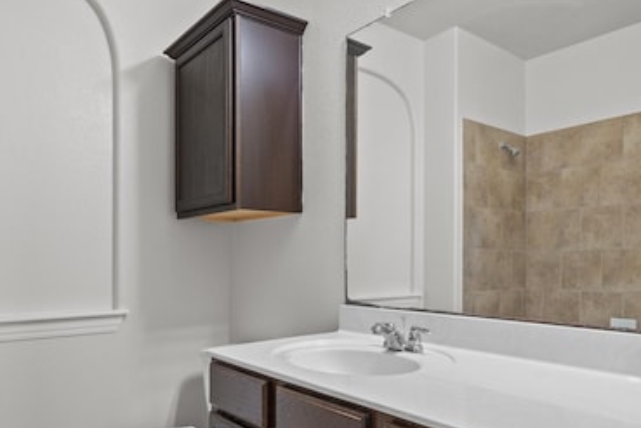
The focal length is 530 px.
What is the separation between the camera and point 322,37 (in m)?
2.21

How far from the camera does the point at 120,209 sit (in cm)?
251

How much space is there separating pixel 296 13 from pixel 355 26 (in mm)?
427

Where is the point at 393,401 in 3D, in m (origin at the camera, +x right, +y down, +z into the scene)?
(0.15, 0.37, 1.03)

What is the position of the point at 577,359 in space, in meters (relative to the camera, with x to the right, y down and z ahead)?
(0.63, 0.36, 1.24)

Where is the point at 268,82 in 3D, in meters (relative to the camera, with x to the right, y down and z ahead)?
(-0.20, -0.52, 2.21)

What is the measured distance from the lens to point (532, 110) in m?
1.44

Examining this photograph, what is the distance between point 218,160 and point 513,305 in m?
1.33

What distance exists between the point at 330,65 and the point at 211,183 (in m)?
0.69

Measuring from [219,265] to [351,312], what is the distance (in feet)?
3.36

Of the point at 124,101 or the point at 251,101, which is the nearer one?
the point at 251,101

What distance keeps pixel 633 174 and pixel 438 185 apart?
1.93 feet

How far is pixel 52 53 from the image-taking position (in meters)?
2.40

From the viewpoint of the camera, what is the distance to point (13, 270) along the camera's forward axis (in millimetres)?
2261

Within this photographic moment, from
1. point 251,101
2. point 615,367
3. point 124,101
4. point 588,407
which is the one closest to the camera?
point 588,407

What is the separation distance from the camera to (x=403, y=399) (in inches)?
40.8

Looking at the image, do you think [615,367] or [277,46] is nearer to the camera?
[615,367]

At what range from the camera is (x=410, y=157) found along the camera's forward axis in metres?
1.79

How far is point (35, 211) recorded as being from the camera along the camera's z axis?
2.33 meters

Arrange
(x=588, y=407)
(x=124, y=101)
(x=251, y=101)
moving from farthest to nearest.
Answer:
(x=124, y=101) → (x=251, y=101) → (x=588, y=407)

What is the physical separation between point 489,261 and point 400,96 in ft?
2.23

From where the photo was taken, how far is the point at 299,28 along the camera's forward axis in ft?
7.51

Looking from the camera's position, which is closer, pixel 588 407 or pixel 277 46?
pixel 588 407
